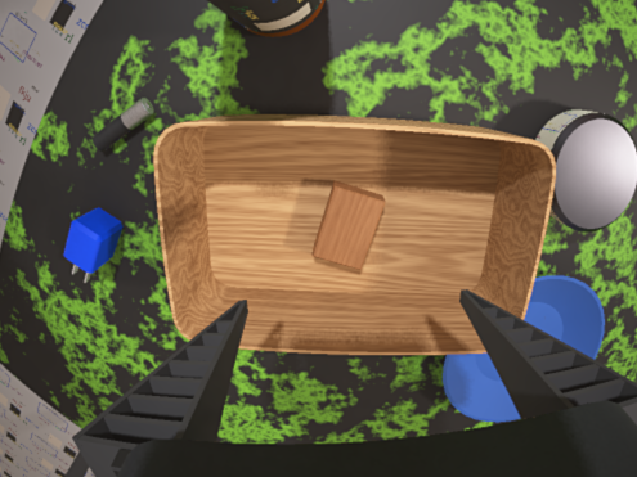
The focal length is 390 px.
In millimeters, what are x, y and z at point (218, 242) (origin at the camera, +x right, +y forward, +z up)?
(-73, 273, -3)

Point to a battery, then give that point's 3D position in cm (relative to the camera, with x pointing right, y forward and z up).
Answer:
(122, 124), at (-13.5, 23.5, 7.8)

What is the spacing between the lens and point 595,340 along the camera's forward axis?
10.65 inches

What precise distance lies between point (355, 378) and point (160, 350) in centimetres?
17.4

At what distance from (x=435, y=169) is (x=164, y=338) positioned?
0.26 metres

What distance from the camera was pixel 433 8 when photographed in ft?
0.70

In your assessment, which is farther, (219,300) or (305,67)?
(219,300)

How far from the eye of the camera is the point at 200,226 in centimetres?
25.3

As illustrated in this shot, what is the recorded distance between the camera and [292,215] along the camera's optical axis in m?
0.26

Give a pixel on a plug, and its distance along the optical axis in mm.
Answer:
(92,241), 240 mm

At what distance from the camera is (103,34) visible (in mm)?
225

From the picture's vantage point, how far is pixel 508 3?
206mm

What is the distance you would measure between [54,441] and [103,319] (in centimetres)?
206.1

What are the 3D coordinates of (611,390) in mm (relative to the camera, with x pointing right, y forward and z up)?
(72, 71, -38)

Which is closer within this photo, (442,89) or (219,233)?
(442,89)

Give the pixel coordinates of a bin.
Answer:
(416, 257)

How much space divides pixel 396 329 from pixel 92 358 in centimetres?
29.6

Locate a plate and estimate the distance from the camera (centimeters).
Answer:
[548,311], 28.1 centimeters

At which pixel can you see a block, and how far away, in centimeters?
[348,225], 24.5 centimeters

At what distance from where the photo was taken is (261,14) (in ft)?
0.53

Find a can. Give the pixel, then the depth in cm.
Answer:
(590,169), 20.9 cm

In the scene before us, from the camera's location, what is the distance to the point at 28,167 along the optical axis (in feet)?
0.86
